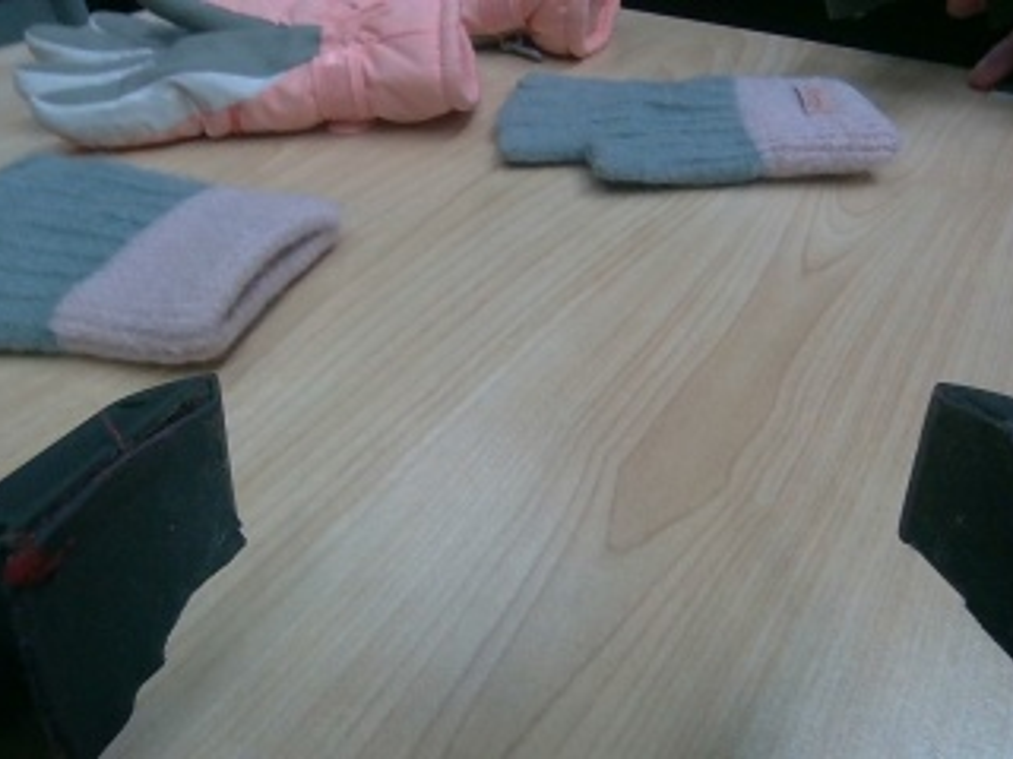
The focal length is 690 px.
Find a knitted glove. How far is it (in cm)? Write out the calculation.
Pixel: (710, 131)
Edge pixels: (498, 127), (897, 134)
Size in the image = sqrt((897 - 498)^2 + (134 - 127)^2) = 399 px
True size ≈ 15.4 cm
Distance from the camera = focal length * true size / size in the image = 690 * 15.4 / 399 = 26.6 cm
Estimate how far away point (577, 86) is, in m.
0.318
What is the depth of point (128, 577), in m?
0.068
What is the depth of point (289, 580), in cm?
13.9
